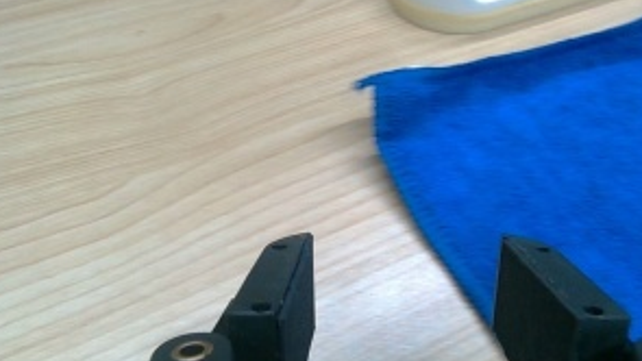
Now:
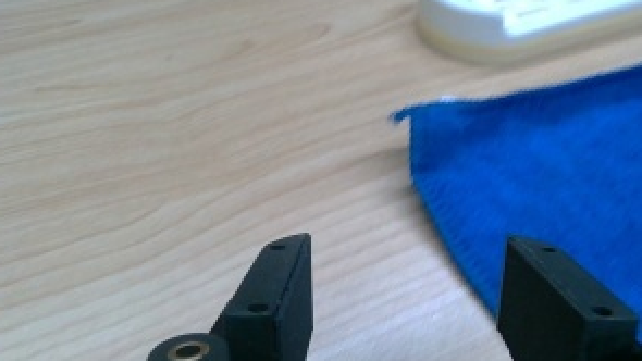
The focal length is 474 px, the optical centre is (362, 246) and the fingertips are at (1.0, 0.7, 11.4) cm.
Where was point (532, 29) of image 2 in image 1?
out of view
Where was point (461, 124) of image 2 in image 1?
[428, 92]
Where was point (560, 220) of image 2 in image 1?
[523, 185]
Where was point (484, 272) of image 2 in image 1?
[447, 237]
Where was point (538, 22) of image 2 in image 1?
out of view
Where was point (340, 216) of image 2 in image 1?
[307, 186]
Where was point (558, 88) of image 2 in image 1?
[525, 53]
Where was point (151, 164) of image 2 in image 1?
[121, 138]
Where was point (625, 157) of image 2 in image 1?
[591, 122]
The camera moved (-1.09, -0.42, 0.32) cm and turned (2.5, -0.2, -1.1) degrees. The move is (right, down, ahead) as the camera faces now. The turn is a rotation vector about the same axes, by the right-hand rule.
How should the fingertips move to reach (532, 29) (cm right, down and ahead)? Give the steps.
In image 1: out of view, so can't triangulate
Estimated depth ~ 21.9 cm
Right of the camera = (x - centre x) * depth / focal length = (532 - 362) * 21.9 / 474 = 7.9 cm
Down from the camera = (y - centre y) * depth / focal length = (29 - 246) * 21.9 / 474 = -10.0 cm
Offset = (right, down, depth) - fingertips = (7.9, -10.0, 21.9) - (1.0, 0.7, 11.4) = (6.9, -10.7, 10.5) cm
If I closed now, would that point be between the fingertips? no
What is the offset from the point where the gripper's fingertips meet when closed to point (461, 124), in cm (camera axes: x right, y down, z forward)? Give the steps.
In image 1: (428, 92)
Lens distortion: small
Corrected for the turn = (428, 92) rotated by (-2.5, 0.2, 1.1) degrees = (432, 116)
Shift in x = 432 - 461 = -29 px
Pixels from centre = 432 - 362 = 70 px
Depth = (focal length * move right - pixels from centre * move ahead) / shift = (474 * (-1.09) - 70 * 0.32) / (-29) = (-516.66 - 22.4) / (-29) = -539.06 / (-29) = 18.6 cm
Right of the camera = (x - centre x) * depth / focal length = (461 - 362) * 18.6 / 474 = 3.9 cm
Down from the camera = (y - centre y) * depth / focal length = (124 - 246) * 18.6 / 474 = -4.8 cm
Offset = (right, down, depth) - fingertips = (3.9, -4.8, 18.6) - (1.0, 0.7, 11.4) = (2.9, -5.5, 7.2) cm
If I closed now, would that point be between the fingertips? no
